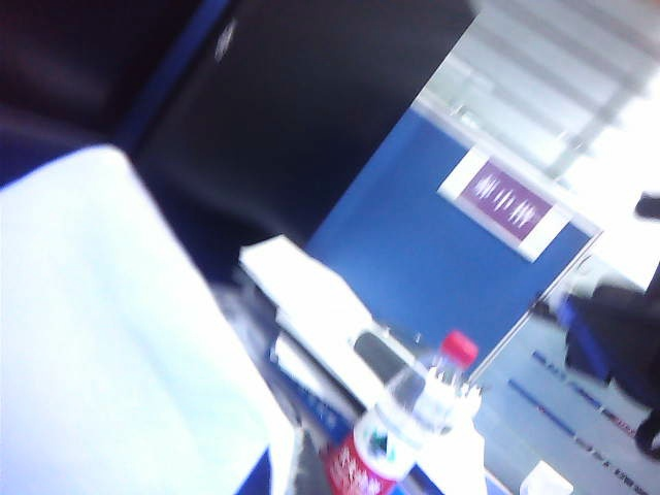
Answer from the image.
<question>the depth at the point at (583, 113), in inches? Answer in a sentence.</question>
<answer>The range from the camera to the point at (583, 113) is 28.7 inches.</answer>
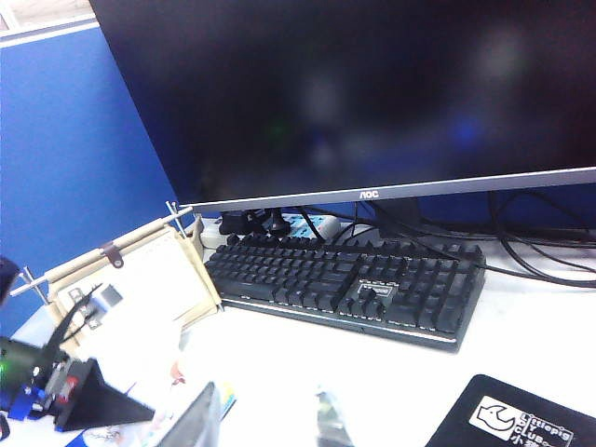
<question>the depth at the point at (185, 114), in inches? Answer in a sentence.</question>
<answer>The range from the camera to the point at (185, 114) is 21.9 inches.</answer>
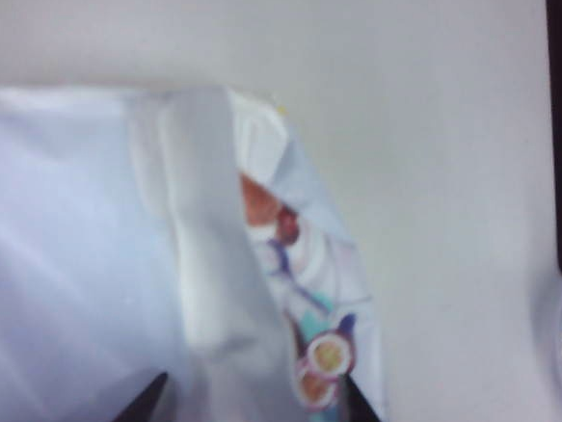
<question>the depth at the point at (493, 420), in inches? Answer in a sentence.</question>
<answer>The range from the camera to the point at (493, 420) is 8.4 inches.</answer>
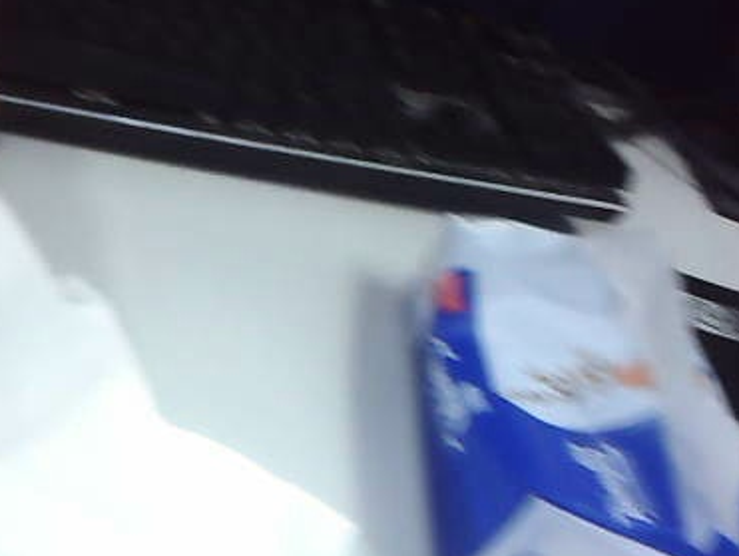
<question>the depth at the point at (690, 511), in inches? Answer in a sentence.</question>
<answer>The range from the camera to the point at (690, 511) is 10.5 inches.</answer>
